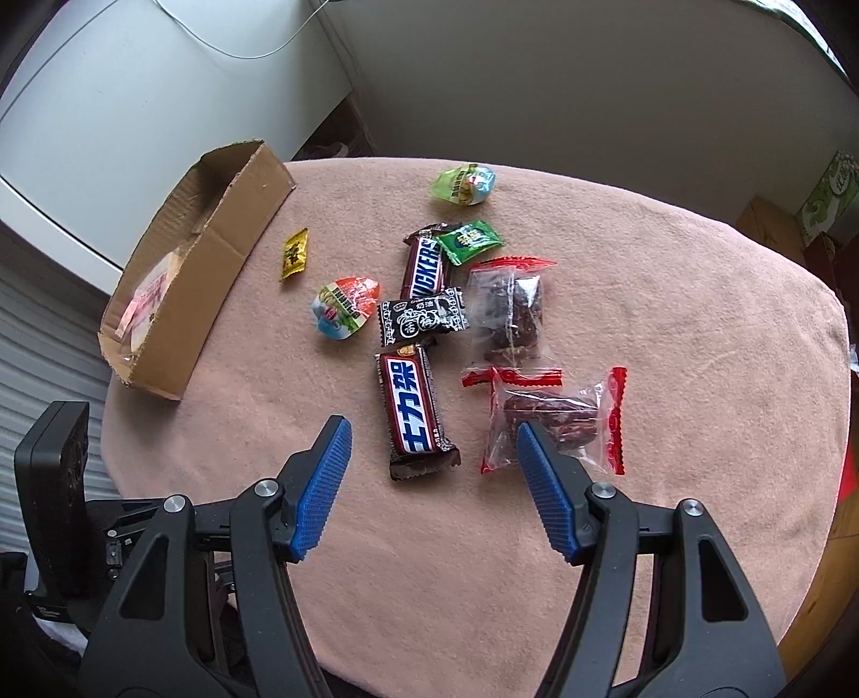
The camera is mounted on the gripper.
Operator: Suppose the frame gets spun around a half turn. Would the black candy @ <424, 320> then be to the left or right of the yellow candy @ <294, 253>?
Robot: Left.
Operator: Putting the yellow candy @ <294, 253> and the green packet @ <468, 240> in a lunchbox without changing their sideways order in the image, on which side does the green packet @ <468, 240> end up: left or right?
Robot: Right.
